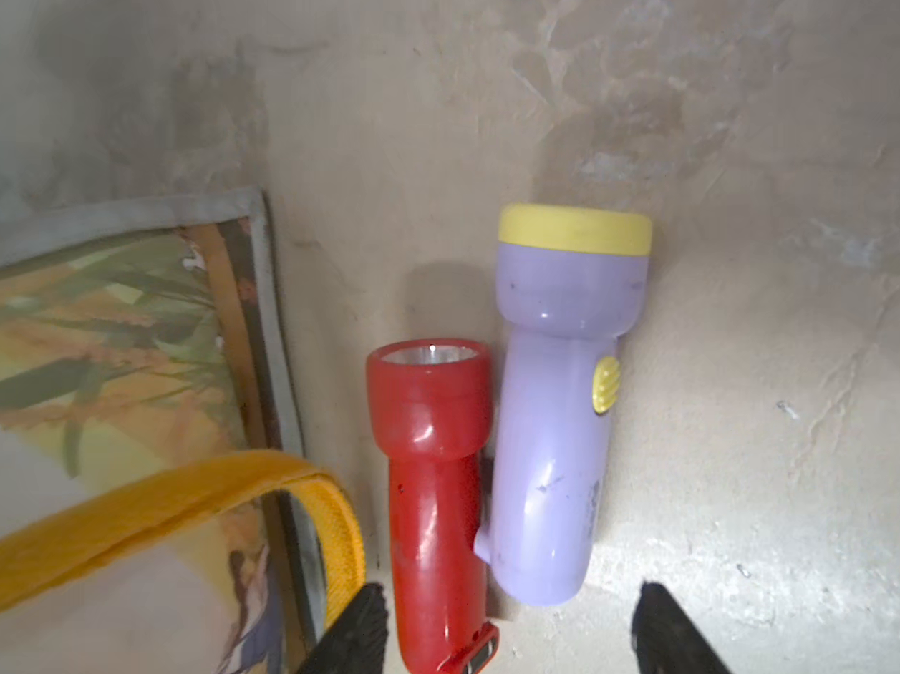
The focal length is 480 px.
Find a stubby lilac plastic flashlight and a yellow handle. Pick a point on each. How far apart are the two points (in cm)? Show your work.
Stubby lilac plastic flashlight: at (571, 254), depth ≈ 12.8 cm
Yellow handle: at (69, 543), depth ≈ 11.0 cm
Offset in the image plane ≈ 13.4 cm
Depth offset = 12.8 - 11.0 = 1.8 cm
Distance = sqrt(offset in the image plane^2 + depth offset^2) = sqrt(13.4^2 + 1.8^2) = 13.5 cm
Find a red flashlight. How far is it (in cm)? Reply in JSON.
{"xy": [427, 376], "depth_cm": 15.7}
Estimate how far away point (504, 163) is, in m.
0.179
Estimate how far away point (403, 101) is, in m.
0.194
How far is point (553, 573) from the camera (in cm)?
15.4
